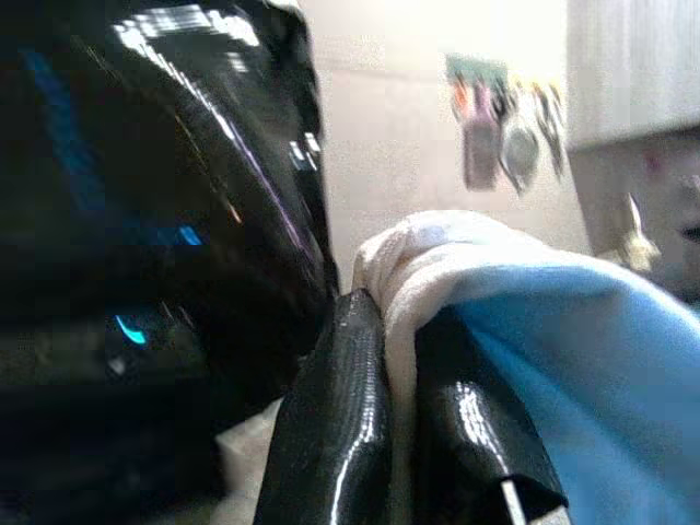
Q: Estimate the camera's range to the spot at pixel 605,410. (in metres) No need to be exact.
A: 0.08
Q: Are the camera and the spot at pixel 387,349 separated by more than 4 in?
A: No
